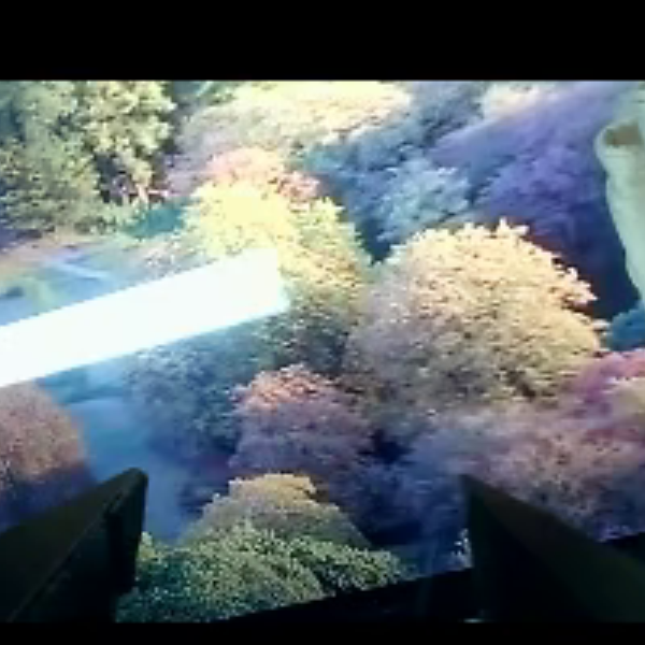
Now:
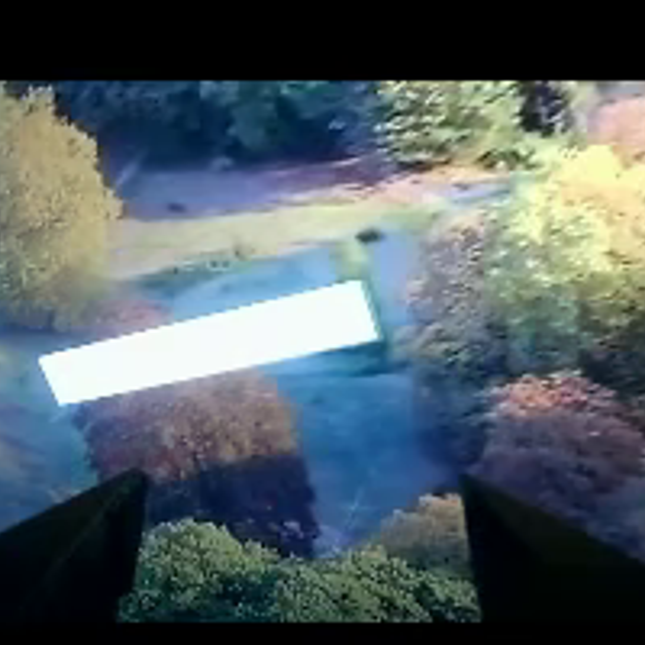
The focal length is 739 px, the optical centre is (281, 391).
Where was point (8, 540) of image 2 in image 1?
on the gripper
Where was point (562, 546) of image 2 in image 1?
on the gripper
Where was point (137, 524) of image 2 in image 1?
on the gripper
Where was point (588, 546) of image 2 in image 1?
on the gripper
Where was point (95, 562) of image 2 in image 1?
on the gripper
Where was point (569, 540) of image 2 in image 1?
on the gripper
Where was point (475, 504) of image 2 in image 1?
on the gripper
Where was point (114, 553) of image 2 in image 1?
on the gripper
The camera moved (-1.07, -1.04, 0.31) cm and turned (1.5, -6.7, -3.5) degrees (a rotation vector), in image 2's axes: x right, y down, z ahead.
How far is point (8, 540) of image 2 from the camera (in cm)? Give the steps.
Match in image 1: it moves with the camera, so can't triangulate
Estimated depth: about 12.4 cm
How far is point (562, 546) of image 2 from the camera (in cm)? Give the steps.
Match in image 1: it moves with the camera, so can't triangulate
Estimated depth: about 12.1 cm
